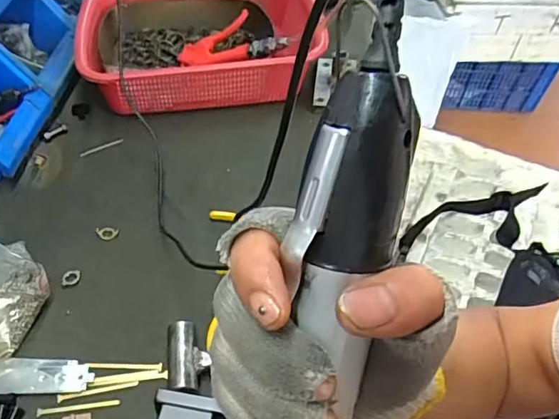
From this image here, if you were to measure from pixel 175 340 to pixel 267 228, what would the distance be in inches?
13.62

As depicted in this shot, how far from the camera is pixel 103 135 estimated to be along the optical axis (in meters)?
0.77

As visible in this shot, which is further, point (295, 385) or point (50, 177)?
point (50, 177)

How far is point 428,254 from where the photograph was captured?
831 mm

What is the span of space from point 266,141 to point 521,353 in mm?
451

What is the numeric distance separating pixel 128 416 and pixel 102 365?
65 mm

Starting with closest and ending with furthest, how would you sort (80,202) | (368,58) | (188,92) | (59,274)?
1. (368,58)
2. (59,274)
3. (80,202)
4. (188,92)

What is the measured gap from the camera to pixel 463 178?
0.96 m

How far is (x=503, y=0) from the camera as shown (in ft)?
6.17

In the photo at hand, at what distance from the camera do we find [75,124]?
0.79 meters

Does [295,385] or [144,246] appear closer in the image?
[295,385]

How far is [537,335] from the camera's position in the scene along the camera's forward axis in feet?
1.32

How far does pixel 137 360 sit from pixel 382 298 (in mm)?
404

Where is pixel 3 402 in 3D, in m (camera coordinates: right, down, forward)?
(-0.273, 0.190, 0.467)

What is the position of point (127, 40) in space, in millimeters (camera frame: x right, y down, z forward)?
(-269, -289, 931)

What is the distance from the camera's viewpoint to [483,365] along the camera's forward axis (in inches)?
16.05

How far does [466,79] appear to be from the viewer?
2135mm

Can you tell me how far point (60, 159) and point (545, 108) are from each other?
90.05 inches

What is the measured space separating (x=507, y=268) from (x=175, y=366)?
514mm

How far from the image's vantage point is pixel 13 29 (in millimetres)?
804

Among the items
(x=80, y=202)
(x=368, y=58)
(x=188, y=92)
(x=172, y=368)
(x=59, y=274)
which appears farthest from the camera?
(x=188, y=92)

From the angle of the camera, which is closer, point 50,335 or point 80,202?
point 50,335

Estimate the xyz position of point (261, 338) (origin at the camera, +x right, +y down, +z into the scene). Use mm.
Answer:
(-7, 49, 194)
